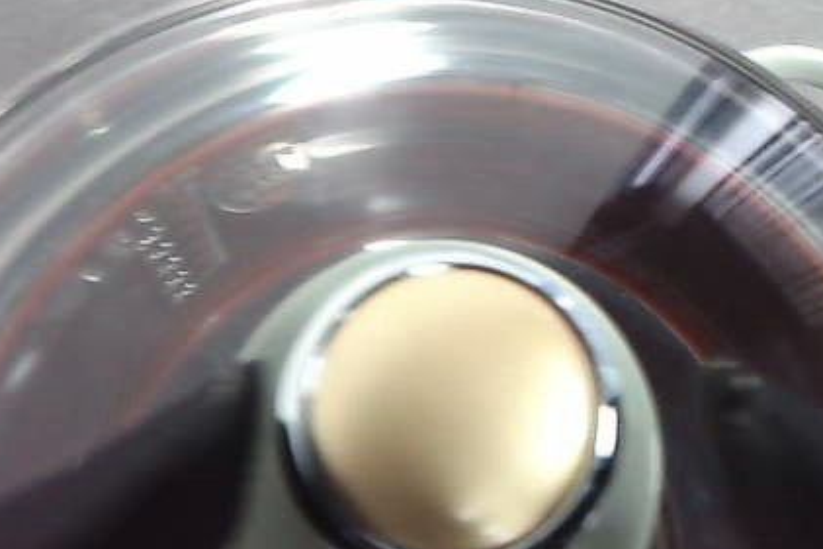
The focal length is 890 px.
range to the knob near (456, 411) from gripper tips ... 1 cm
